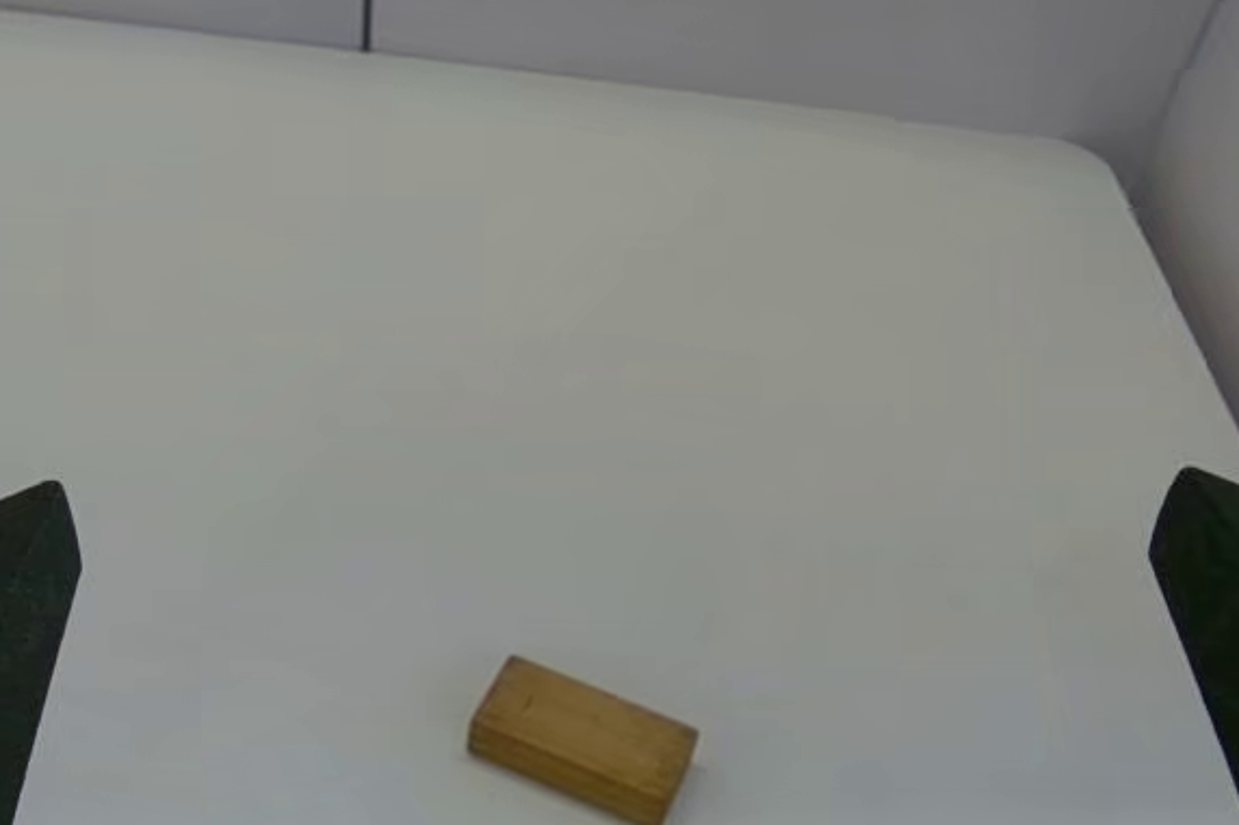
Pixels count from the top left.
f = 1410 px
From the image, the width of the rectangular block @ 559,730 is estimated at 2.9cm.
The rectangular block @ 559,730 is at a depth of 36.9cm.
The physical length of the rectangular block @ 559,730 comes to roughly 5.6cm.
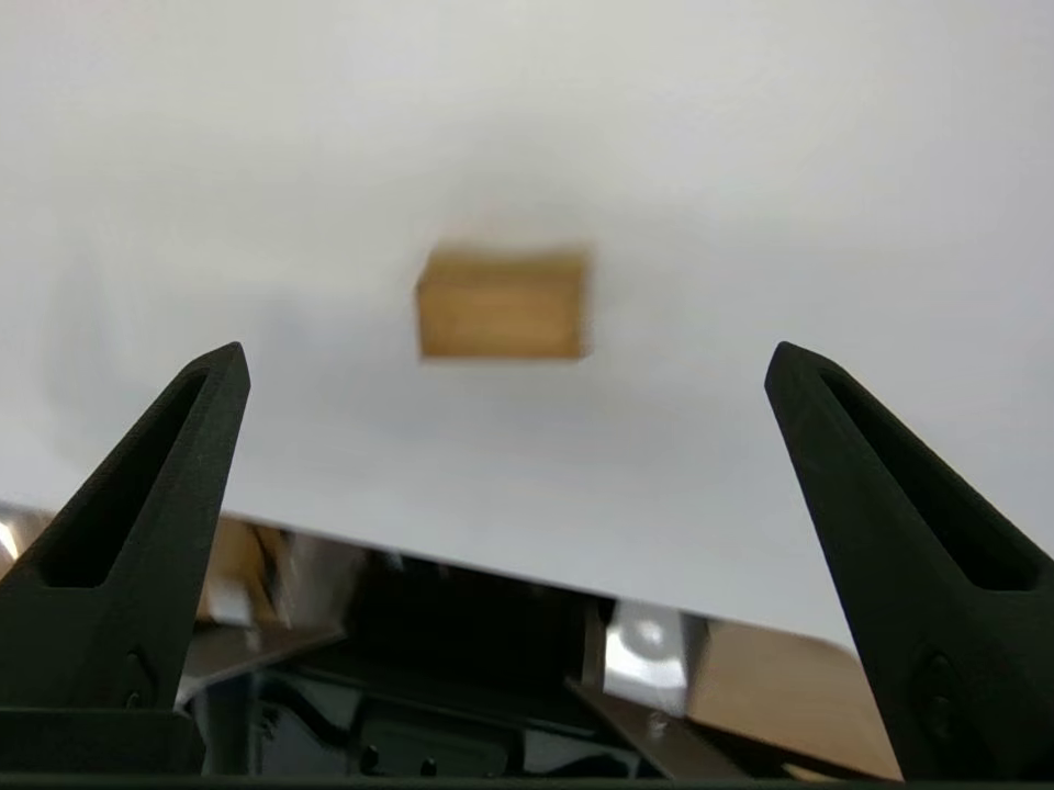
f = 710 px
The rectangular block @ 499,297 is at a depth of 25.1cm.
